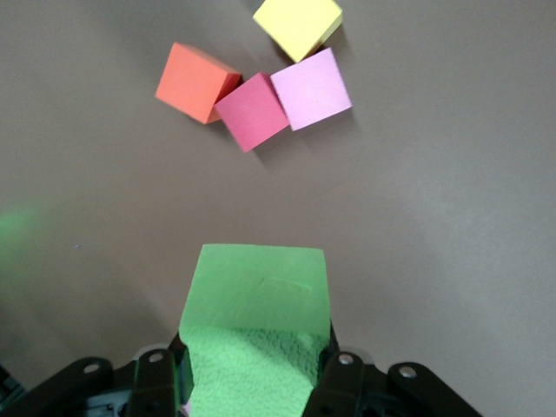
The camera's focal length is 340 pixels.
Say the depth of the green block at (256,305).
12.8 centimeters, roughly.
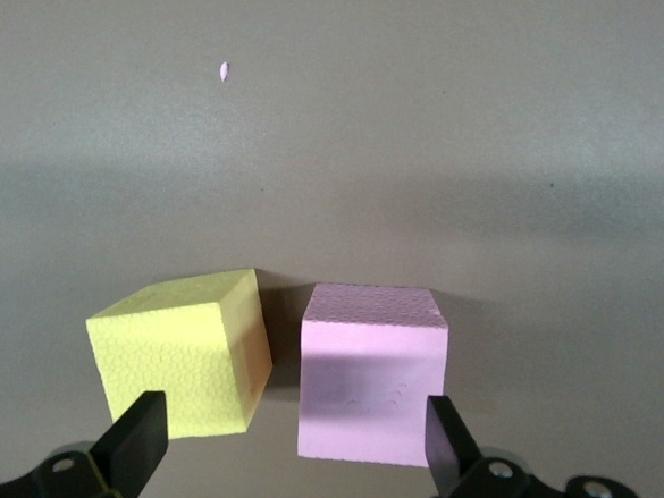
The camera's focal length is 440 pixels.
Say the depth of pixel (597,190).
22.0 centimeters, roughly.
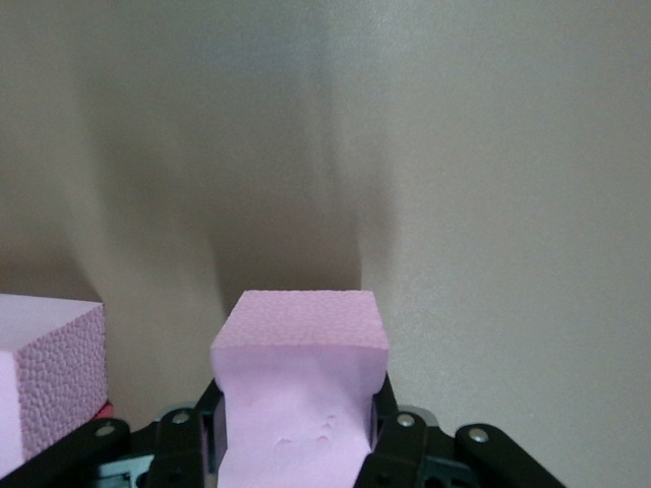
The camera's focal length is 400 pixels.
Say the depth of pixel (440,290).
20.2 centimeters, roughly.
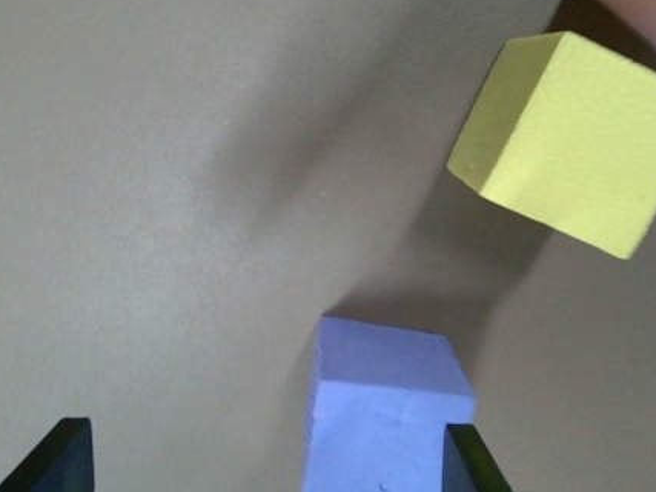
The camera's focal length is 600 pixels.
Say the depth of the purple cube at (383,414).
23.9 centimeters, roughly.
